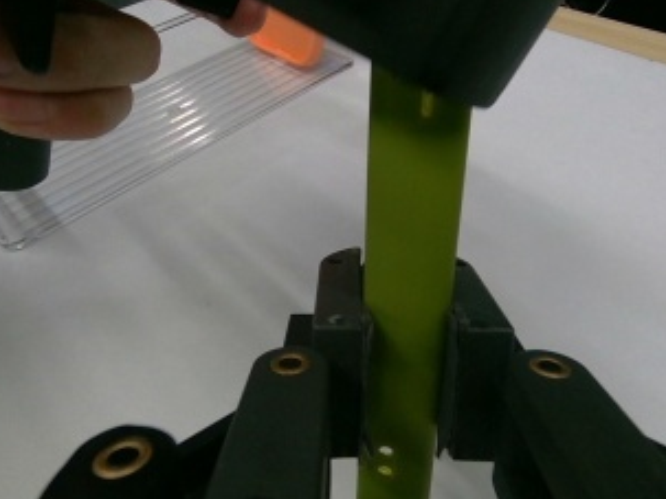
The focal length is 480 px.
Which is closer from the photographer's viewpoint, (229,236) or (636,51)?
(229,236)

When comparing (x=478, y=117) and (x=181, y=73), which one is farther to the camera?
(x=181, y=73)

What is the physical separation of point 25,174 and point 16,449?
3.92 inches

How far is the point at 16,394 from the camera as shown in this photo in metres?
0.19

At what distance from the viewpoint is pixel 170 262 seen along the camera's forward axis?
23.0cm

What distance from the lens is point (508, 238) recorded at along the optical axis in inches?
8.77

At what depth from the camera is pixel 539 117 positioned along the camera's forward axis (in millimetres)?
287

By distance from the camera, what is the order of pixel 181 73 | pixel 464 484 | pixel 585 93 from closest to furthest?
pixel 464 484 < pixel 585 93 < pixel 181 73

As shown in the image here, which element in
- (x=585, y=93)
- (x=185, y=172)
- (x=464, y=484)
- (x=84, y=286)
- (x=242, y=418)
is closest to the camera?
(x=242, y=418)

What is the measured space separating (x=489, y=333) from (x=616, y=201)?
20.5 cm

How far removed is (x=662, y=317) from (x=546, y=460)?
17.3 cm

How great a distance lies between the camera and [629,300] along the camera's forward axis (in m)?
0.19

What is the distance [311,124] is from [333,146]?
0.03m

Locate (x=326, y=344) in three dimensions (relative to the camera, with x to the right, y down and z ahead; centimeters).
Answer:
(-0.1, 1.4, 7.2)

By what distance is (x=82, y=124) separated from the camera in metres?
0.15

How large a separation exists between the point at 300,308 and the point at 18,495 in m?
0.12

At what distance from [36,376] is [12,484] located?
0.04 m

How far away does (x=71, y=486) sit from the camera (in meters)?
0.05

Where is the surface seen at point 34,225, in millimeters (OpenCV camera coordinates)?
(-158, -13, 255)

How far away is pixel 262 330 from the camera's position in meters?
0.20

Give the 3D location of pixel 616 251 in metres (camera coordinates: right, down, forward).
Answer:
(0.128, 0.001, 0.212)

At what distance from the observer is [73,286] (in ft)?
0.74

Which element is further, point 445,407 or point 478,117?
point 478,117
